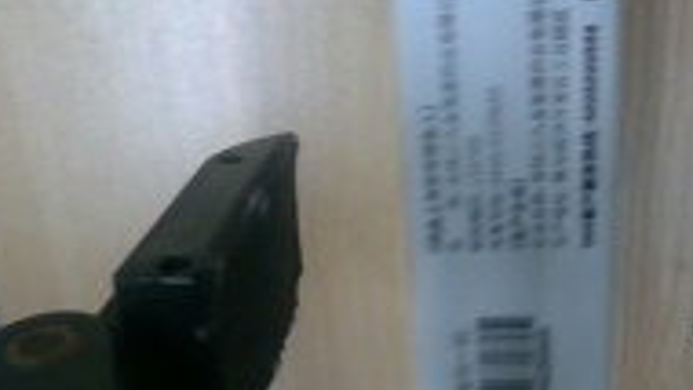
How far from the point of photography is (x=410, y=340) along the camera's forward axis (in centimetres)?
22.2

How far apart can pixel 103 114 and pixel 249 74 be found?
3.9cm

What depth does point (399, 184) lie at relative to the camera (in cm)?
20.5

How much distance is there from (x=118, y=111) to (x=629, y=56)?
0.128 m

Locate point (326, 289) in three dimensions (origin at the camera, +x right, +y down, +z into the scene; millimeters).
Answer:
(-5, 25, 218)

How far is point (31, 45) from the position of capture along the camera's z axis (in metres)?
0.201

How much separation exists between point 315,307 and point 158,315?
5.84 inches

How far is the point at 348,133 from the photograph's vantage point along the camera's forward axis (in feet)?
0.659

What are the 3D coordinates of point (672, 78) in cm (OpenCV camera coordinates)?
(8.1, -2.9, 18.8)

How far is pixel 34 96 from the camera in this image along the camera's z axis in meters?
0.205

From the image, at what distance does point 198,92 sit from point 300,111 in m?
0.026

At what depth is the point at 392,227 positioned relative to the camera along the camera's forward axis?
209 mm

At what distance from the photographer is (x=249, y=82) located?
0.199 meters

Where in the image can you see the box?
(516, 162)

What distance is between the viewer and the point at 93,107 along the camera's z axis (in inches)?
8.07
